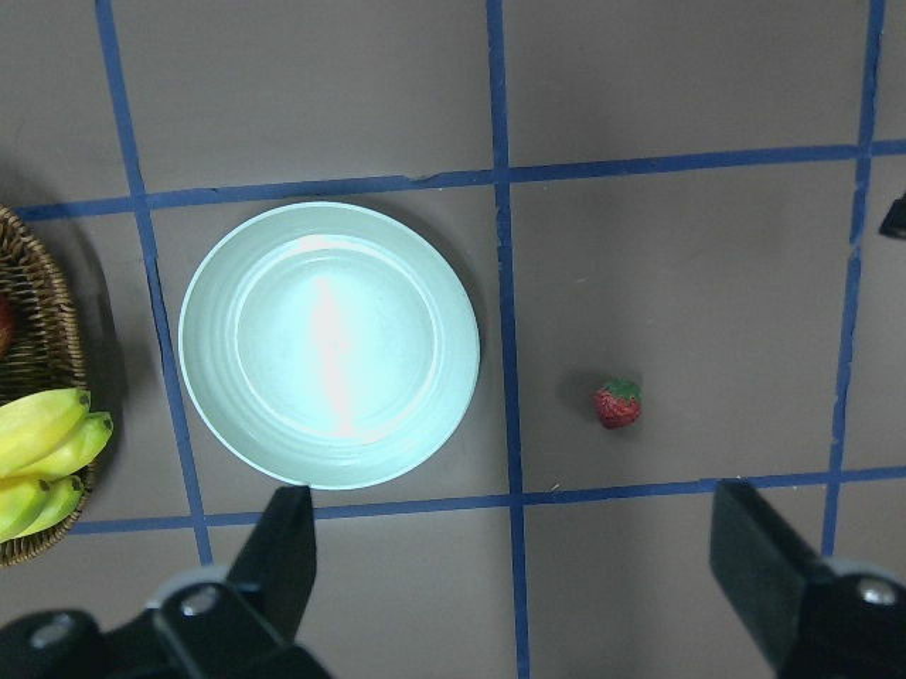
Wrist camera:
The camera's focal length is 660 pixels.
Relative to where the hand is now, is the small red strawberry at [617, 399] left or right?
right
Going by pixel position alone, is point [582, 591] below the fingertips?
Yes
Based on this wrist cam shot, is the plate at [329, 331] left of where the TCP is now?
Yes
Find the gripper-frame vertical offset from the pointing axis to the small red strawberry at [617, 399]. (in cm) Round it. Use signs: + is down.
6
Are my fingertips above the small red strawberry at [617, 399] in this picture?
No
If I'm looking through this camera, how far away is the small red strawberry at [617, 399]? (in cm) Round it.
45
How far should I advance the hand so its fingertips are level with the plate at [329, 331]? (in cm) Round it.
29
